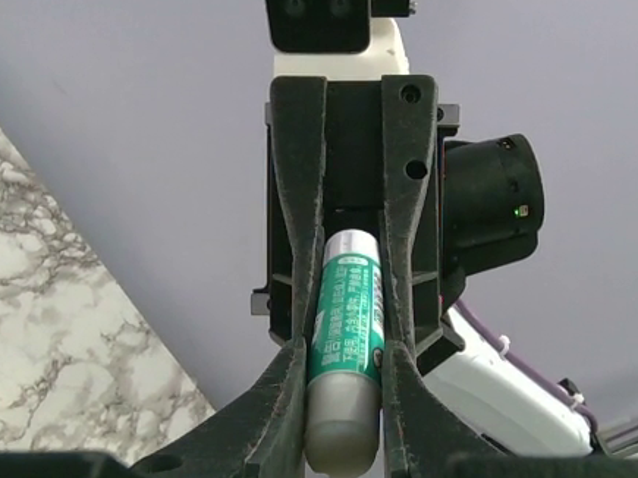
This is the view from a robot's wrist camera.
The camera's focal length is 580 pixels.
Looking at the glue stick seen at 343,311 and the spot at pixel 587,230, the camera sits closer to the glue stick seen at 343,311.
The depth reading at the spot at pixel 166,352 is 79.8 cm.
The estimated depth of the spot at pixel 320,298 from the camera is 16.3 cm.
